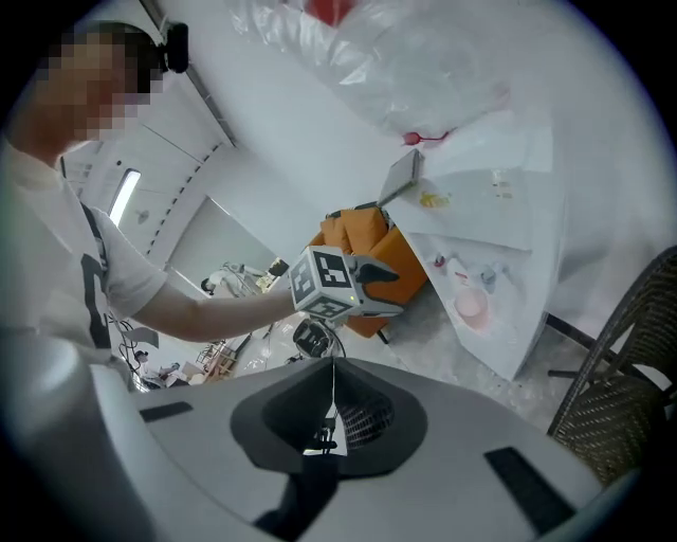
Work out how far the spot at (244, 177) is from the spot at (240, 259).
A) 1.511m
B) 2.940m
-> A) 1.511m
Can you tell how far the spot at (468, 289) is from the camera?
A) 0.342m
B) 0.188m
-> A) 0.342m
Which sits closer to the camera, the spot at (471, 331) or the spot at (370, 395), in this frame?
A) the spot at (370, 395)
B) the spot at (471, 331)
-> A) the spot at (370, 395)
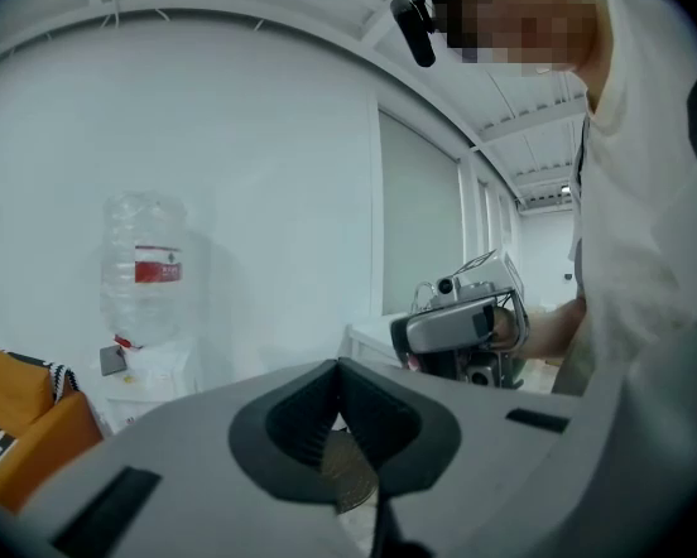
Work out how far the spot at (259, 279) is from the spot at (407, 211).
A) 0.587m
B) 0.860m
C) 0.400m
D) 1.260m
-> D) 1.260m
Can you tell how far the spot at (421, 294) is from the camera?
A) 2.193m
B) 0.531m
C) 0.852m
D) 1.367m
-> D) 1.367m
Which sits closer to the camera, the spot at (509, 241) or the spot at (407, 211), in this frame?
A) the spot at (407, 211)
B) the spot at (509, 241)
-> A) the spot at (407, 211)
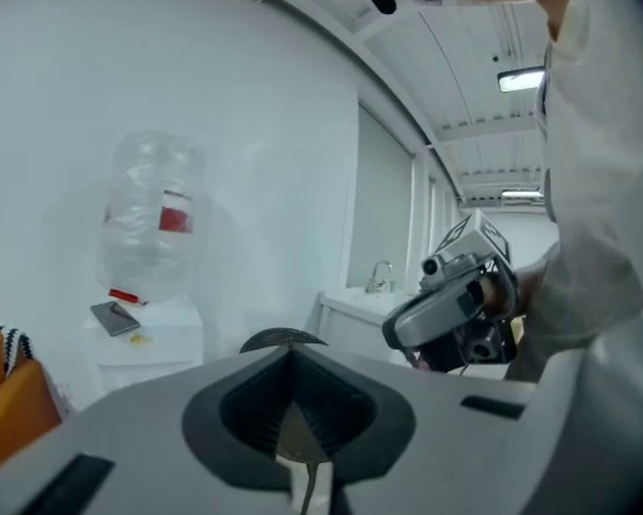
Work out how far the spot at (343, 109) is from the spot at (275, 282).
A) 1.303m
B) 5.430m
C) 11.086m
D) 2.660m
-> A) 1.303m
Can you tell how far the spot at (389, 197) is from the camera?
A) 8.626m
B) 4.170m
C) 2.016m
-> C) 2.016m
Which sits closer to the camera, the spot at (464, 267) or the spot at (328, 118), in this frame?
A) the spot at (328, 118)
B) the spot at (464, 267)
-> B) the spot at (464, 267)
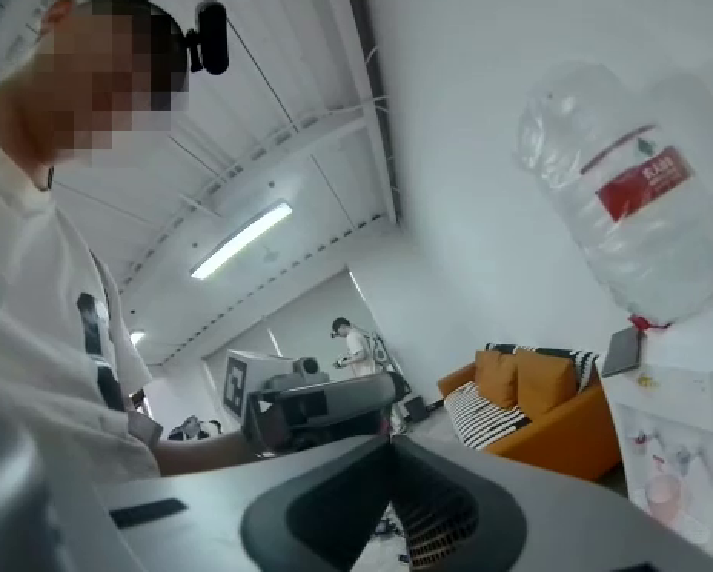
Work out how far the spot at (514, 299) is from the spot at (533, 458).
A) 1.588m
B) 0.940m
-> B) 0.940m
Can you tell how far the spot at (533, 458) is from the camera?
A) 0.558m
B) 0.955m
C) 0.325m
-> A) 0.558m
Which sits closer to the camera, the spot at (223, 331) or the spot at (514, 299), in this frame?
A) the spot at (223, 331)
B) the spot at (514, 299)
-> B) the spot at (514, 299)
